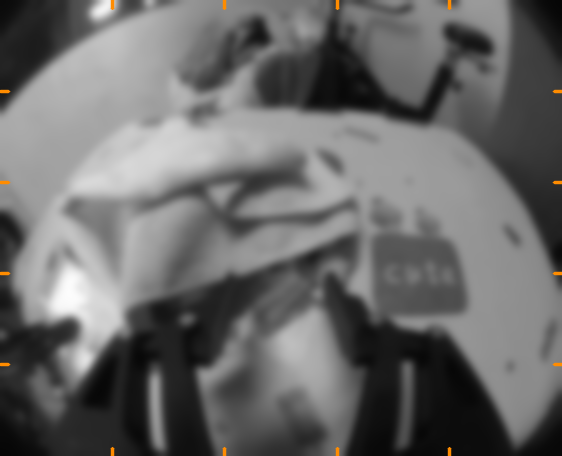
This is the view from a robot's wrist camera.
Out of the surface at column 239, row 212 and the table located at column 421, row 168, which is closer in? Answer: The surface at column 239, row 212
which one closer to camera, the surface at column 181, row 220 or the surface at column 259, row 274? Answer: The surface at column 181, row 220
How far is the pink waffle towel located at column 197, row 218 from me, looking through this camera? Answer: About 0.117 meters
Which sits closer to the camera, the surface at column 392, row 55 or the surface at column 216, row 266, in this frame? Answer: The surface at column 216, row 266
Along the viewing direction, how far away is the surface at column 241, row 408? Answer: About 0.099 meters
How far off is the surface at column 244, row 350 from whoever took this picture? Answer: About 0.126 meters
